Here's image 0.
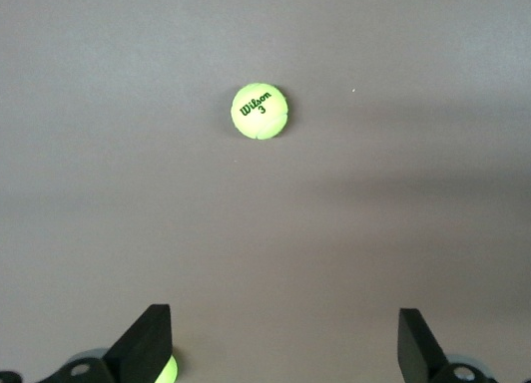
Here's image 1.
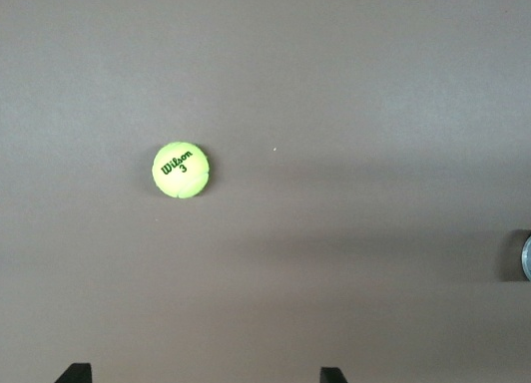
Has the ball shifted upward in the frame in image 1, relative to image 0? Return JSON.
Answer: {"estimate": "no"}
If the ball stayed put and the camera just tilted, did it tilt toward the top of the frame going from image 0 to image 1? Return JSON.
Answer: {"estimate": "yes"}
